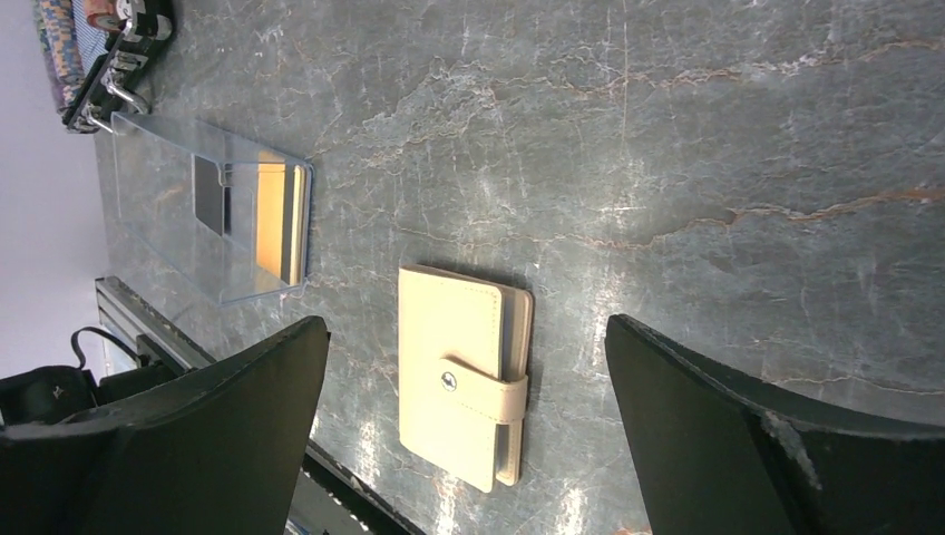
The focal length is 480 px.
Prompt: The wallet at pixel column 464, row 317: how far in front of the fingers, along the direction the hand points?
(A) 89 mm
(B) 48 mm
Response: B

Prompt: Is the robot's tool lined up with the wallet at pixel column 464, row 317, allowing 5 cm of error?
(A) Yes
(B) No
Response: B

